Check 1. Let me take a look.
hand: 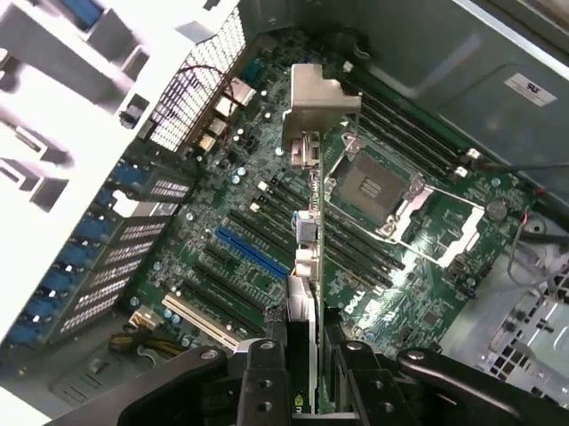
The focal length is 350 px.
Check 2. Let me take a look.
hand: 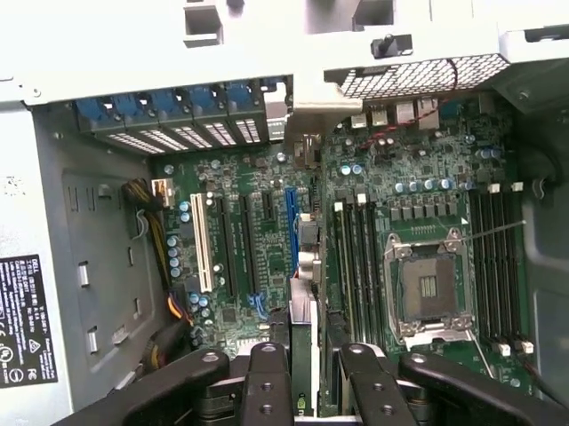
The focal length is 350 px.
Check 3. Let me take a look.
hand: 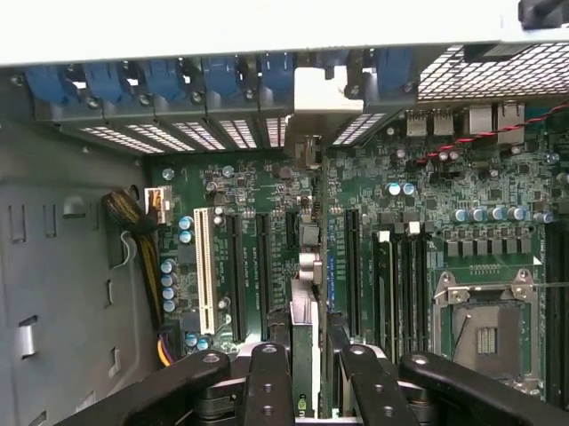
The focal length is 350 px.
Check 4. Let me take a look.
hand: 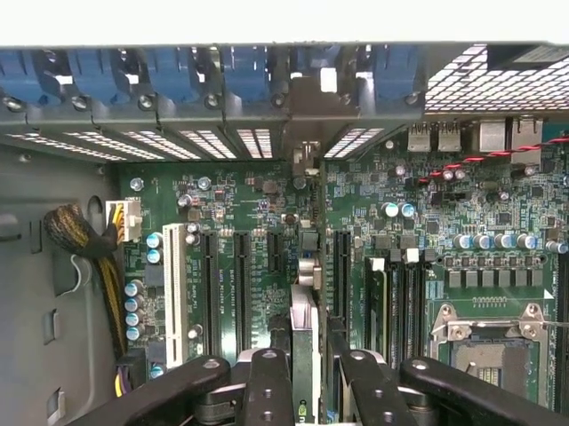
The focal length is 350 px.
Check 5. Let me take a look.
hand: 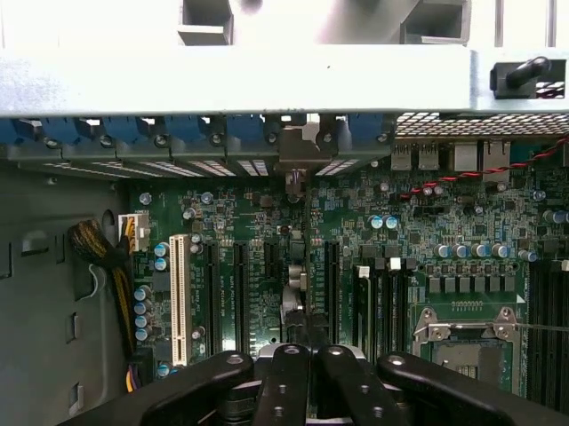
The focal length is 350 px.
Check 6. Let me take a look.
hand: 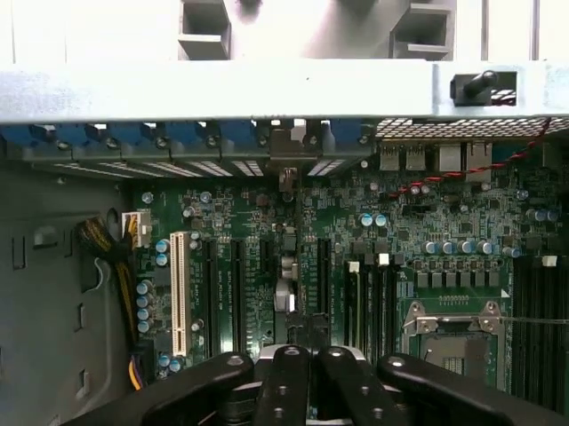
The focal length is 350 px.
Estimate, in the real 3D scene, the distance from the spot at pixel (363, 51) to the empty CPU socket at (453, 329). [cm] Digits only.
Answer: 21.9
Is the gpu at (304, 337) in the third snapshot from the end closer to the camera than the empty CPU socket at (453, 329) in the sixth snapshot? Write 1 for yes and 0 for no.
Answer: 1
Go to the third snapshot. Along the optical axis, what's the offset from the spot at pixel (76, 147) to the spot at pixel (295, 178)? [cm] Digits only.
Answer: 8.1
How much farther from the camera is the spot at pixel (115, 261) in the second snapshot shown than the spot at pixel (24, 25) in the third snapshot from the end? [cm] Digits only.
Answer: 17.0
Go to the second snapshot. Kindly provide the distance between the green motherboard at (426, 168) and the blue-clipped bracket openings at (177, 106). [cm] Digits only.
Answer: 22.2
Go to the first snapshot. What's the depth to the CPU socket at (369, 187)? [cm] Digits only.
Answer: 34.0
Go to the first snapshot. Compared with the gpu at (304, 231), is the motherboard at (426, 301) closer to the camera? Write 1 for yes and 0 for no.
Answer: 0
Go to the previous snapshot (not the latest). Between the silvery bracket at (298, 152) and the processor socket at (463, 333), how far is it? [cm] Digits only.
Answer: 19.5
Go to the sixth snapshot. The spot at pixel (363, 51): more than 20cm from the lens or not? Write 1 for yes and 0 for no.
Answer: 1
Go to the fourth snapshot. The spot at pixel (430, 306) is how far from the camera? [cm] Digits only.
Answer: 22.1
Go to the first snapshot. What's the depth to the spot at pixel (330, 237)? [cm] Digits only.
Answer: 34.1
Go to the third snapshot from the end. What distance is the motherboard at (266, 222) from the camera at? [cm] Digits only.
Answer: 21.8
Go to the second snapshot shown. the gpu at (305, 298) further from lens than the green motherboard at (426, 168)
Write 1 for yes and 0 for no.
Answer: 0
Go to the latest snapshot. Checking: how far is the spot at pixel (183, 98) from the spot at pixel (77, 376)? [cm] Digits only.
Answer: 17.7
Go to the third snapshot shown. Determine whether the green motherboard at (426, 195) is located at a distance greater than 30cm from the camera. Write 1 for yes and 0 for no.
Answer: 0
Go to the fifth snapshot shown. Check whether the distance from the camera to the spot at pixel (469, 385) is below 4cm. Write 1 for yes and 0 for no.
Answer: 0
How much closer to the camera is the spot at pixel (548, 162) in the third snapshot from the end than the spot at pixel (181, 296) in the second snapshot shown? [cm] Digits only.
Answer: 8.2
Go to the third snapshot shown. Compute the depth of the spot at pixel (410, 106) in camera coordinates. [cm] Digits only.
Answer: 14.2
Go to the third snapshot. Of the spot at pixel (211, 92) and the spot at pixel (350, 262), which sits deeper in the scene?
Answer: spot at pixel (350, 262)
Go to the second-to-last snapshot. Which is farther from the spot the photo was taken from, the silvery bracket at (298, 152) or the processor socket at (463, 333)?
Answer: processor socket
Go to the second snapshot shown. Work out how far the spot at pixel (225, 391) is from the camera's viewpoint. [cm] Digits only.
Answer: 9.4
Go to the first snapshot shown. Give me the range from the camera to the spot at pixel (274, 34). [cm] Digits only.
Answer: 31.6
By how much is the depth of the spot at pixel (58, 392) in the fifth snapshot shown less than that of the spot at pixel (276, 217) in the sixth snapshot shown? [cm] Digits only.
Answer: 8.2
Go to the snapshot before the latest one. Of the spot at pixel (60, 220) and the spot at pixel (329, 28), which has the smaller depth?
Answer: spot at pixel (60, 220)
